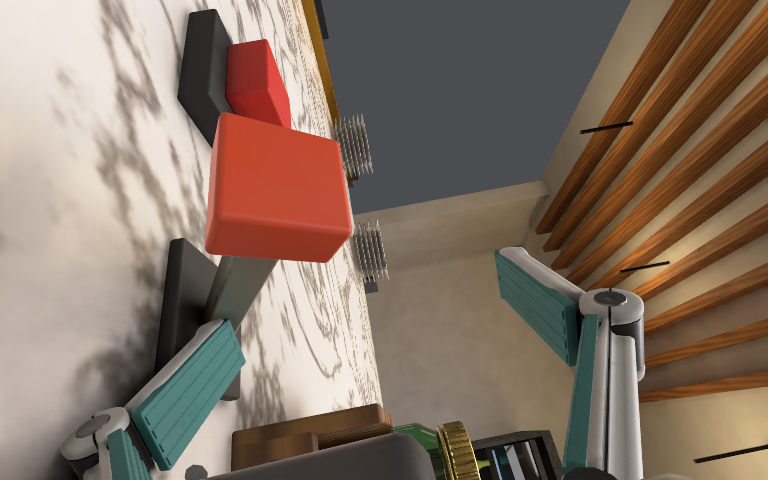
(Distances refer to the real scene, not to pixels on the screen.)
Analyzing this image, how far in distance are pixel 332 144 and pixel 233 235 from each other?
4.3 cm

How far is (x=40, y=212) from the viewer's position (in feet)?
0.37

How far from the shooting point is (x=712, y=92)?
2315mm

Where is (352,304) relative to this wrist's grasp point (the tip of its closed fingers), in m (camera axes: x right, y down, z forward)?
(-0.082, 0.155, 0.886)

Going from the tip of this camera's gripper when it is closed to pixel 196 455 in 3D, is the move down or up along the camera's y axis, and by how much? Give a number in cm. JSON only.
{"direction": "down", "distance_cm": 6.7}

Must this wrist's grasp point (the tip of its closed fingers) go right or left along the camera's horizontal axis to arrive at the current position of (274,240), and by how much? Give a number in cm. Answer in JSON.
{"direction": "left", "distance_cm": 1.9}

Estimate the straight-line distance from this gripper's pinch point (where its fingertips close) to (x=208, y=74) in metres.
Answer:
0.17

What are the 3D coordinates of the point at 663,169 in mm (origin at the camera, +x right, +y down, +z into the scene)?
(2312, -583, 2998)

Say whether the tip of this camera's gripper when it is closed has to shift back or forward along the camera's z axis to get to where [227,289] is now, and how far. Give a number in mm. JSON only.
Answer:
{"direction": "back", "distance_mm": 29}

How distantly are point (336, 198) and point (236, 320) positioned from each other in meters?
0.10

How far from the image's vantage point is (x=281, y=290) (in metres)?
0.36

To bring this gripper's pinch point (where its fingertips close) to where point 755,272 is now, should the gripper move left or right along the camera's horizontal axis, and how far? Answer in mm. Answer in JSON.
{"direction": "right", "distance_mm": 2284}

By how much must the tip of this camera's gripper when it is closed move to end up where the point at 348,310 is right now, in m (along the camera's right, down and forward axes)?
(-0.080, 0.146, 0.751)

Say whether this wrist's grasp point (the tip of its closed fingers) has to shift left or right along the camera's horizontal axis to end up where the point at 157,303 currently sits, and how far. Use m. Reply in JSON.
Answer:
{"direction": "left", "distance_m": 0.091}

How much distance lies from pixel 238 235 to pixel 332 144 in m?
0.04

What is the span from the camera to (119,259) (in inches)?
5.60

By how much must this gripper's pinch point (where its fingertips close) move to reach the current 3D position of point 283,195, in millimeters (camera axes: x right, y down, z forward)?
(-17, -45, -74)

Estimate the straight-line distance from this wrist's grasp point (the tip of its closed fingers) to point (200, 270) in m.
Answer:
0.09

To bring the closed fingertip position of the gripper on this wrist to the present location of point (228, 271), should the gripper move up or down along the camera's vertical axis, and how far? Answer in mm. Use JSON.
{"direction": "up", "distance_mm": 22}

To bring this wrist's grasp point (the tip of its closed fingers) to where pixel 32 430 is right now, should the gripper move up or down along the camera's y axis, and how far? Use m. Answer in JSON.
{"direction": "down", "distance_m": 0.018}
